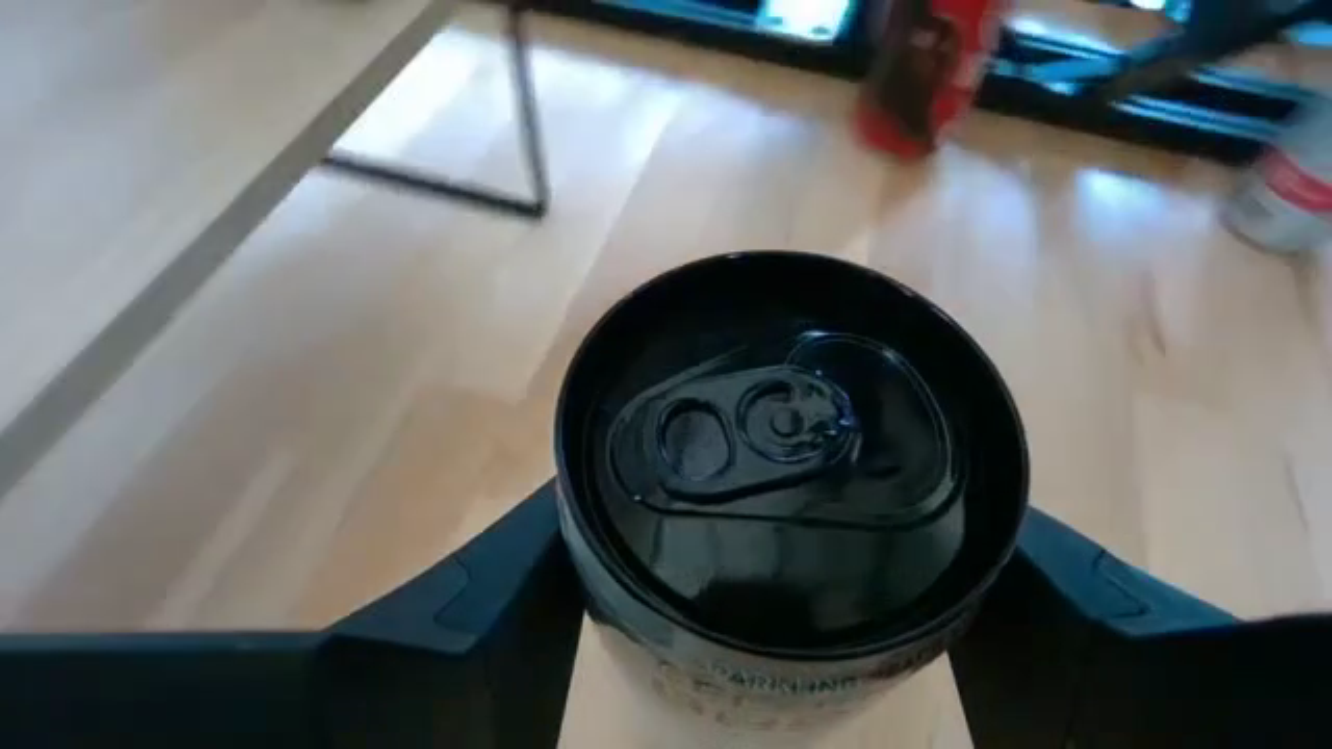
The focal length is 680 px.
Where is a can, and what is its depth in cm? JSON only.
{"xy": [793, 446], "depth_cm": 8.0}
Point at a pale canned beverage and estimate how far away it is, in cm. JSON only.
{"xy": [1278, 211], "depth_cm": 37.4}
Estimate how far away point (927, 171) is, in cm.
41.4
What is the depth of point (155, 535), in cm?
27.0
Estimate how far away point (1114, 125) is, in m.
0.435
